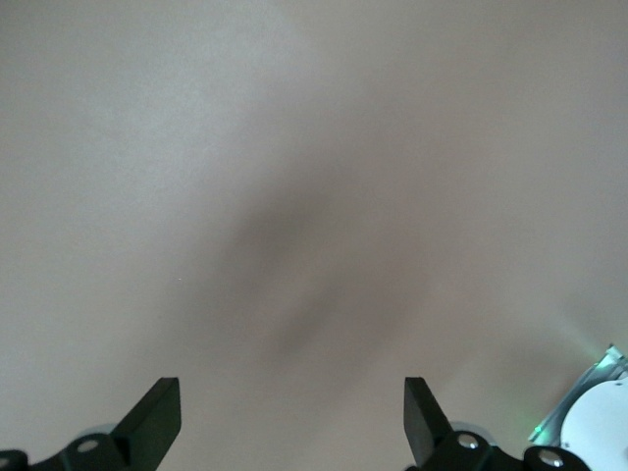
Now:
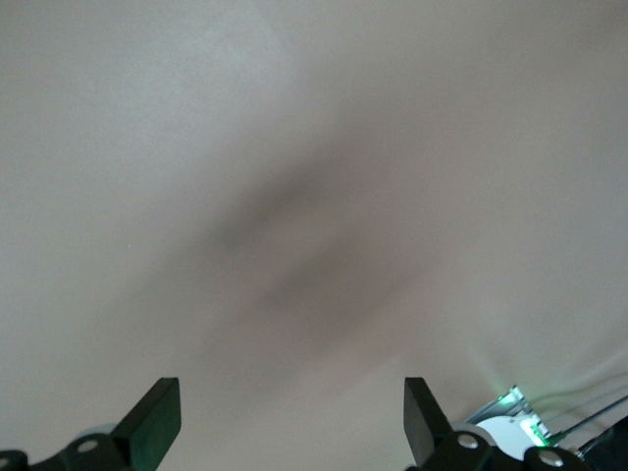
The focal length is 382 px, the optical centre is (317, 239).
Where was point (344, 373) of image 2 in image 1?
[429, 370]
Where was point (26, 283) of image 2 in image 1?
[79, 342]
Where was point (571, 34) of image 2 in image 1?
out of view
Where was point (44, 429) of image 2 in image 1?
out of view
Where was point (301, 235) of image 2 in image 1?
[356, 227]
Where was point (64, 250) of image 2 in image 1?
[112, 298]
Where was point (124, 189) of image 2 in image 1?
[162, 218]
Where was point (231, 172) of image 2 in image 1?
[270, 175]
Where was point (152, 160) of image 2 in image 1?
[186, 180]
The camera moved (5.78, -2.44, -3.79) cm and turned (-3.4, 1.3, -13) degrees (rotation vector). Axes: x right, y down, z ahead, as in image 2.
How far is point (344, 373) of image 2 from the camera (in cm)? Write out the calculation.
Match in image 1: (429, 370)
Lens distortion: small
With the camera's turn undone = (429, 370) rotated by (3.4, -1.3, 13) degrees = (389, 365)
Parallax in x = 389 - 344 = 45 px
Pixels from centre = 389 - 317 = 72 px
Depth = (focal length × move right - pixels from centre × move ahead) / parallax = (382 × 5.78 - 72 × (-3.79)) / 45 = (2207.96 - (-272.88)) / 45 = 2480.84 / 45 = 55.1 cm
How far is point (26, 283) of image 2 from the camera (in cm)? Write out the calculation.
Match in image 1: (79, 342)
Lens distortion: small
With the camera's turn undone = (79, 342) rotated by (3.4, -1.3, 13) degrees = (55, 263)
Parallax in x = 55 - 26 = 29 px
Pixels from centre = 55 - 317 = -262 px
Depth = (focal length × move right - pixels from centre × move ahead) / parallax = (382 × 5.78 - (-262) × (-3.79)) / 29 = (2207.96 - 992.98) / 29 = 1214.98 / 29 = 41.9 cm
